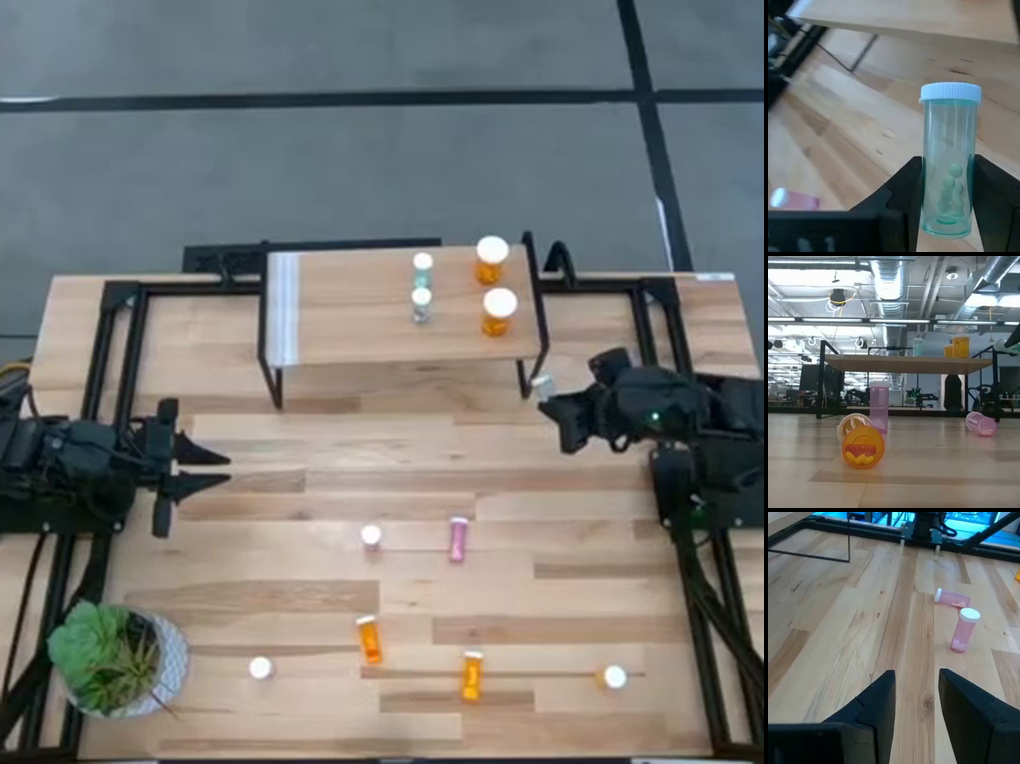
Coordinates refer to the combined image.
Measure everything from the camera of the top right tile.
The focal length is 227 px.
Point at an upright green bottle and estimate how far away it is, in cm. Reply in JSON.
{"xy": [950, 157], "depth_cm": 9.4}
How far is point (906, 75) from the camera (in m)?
0.38
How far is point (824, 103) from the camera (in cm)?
47.7
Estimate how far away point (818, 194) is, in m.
0.37
